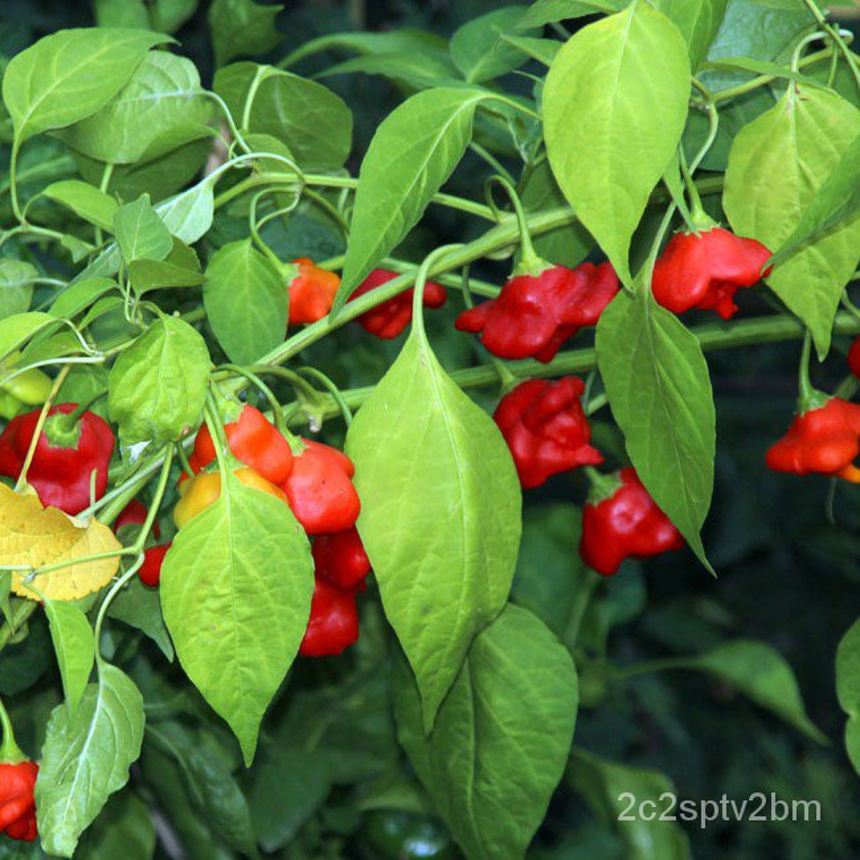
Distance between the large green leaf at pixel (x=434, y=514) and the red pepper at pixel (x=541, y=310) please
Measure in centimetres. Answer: 8.5 centimeters
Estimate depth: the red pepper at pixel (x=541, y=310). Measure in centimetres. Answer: 62.6 centimeters
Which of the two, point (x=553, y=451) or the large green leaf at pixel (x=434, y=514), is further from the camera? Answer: point (x=553, y=451)
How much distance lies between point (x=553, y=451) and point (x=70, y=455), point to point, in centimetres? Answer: 15.3 centimeters
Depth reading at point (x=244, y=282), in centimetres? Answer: 61.4 centimeters
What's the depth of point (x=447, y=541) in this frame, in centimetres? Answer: 57.0 centimeters
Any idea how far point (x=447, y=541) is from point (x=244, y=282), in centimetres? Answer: 10.2 centimeters
